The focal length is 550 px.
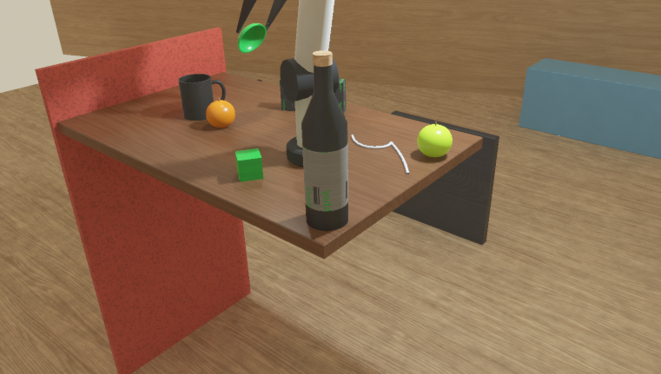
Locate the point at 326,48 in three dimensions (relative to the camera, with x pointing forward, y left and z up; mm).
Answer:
(1079, 9, 272)

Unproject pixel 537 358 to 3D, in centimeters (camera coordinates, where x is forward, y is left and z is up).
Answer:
(194.4, -72.0, -59.9)

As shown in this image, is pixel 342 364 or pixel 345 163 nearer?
pixel 345 163

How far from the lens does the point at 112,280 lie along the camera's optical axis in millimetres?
1747

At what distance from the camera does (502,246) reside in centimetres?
255.0

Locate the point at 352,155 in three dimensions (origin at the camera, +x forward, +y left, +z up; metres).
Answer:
(1.231, -0.048, 0.070)

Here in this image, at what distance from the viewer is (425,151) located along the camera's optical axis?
1191 millimetres

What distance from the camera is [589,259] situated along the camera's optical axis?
96.36 inches

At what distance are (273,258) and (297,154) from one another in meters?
1.41

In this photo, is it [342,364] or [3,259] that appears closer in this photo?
[342,364]

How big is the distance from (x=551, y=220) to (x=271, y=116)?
1.82 m

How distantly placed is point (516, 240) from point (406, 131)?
1469 millimetres

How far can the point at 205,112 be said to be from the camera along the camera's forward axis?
144.4 cm

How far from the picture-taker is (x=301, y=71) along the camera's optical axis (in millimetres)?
1091

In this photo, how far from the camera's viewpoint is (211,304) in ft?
6.99

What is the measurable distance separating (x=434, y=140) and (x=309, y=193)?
0.36 meters

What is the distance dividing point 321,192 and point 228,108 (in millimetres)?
543

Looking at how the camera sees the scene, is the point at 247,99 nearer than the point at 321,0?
No

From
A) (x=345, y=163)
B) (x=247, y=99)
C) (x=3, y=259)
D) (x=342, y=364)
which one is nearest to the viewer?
(x=345, y=163)

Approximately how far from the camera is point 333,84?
1.13 meters

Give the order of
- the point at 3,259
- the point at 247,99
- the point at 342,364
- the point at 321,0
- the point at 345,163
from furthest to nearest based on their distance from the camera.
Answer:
the point at 3,259 > the point at 342,364 > the point at 247,99 > the point at 321,0 > the point at 345,163

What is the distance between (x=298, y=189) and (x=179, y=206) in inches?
35.22

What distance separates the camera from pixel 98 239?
1.67 m
